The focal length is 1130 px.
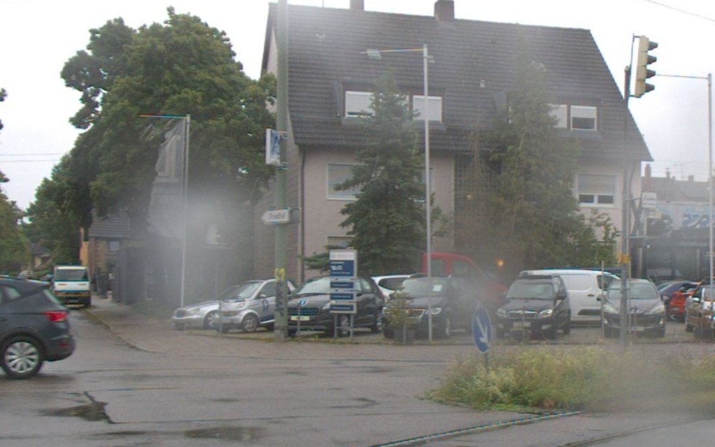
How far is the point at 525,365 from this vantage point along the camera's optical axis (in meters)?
14.6

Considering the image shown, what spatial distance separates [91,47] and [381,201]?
15.6 meters

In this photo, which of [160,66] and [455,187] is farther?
[455,187]

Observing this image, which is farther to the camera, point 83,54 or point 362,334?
point 83,54

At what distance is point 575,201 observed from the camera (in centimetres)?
4769

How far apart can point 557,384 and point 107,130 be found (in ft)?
120

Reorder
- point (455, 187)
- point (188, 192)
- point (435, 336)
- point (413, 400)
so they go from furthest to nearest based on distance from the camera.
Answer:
1. point (455, 187)
2. point (188, 192)
3. point (435, 336)
4. point (413, 400)

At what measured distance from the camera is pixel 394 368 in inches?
780

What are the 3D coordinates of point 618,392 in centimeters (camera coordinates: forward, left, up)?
(1403, -330, -205)

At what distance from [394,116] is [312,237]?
6974mm

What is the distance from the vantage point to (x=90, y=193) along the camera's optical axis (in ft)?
174

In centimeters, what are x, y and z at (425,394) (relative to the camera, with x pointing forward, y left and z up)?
(1475, -89, -214)

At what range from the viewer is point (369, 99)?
48636 millimetres

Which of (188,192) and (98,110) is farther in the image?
(98,110)

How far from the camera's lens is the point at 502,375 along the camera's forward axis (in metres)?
14.0

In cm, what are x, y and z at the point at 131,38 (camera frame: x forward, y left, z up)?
(4881, 937, 735)

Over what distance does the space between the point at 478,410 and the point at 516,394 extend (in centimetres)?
55

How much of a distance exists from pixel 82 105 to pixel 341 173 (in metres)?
11.5

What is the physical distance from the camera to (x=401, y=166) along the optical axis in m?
42.3

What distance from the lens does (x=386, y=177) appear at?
4210 cm

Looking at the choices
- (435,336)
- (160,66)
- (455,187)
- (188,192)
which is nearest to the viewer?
(435,336)

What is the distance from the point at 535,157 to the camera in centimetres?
4587

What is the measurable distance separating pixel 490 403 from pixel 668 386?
2.82 meters
